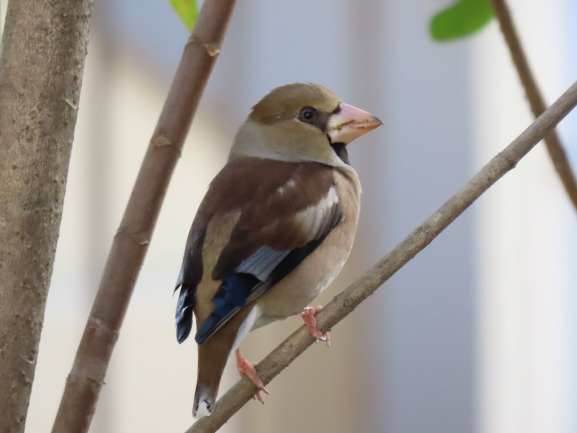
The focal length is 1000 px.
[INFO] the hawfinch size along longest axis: 16.0 cm
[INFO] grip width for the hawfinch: 7.0 cm
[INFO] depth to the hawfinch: 44.5 cm
